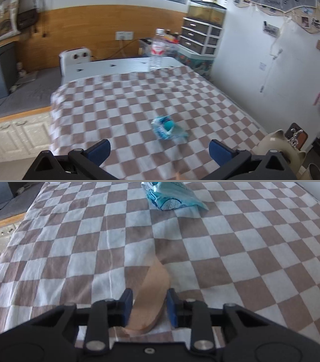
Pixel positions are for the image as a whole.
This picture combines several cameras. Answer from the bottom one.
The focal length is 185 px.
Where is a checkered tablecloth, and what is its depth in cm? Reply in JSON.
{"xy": [246, 234], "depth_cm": 23.3}
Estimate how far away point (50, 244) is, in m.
0.25
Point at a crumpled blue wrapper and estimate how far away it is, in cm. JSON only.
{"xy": [169, 193], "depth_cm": 24.7}
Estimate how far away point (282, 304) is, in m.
0.15
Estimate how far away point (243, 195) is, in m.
0.31
